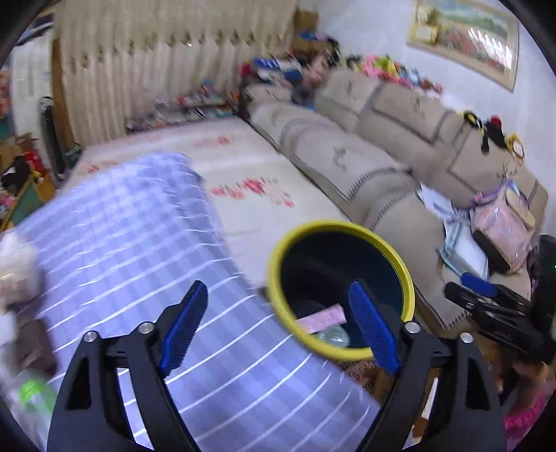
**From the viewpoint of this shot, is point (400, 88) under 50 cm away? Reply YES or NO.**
NO

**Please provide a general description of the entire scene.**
The photograph shows a cluttered indoor room with a striped cloth-covered surface on the left and a grey sofa along the wall on the right. A black round container with a yellow rim stands between them, holding a few small items. Curtains hang in the background, and dark gripper parts appear at the lower edge of the view.

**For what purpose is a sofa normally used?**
A sofa is normally used for sitting or reclining.

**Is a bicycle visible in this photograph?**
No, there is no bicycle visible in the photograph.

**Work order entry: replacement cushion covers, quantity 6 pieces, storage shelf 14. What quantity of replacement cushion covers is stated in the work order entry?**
6 pieces

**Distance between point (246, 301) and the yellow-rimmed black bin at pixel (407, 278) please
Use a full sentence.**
The real-world distance between point (246, 301) and the yellow-rimmed black bin at pixel (407, 278) is approximately 26.4 cm.

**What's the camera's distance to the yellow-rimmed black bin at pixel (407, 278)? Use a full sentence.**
The depth at the yellow-rimmed black bin at pixel (407, 278) is 29.9 cm.

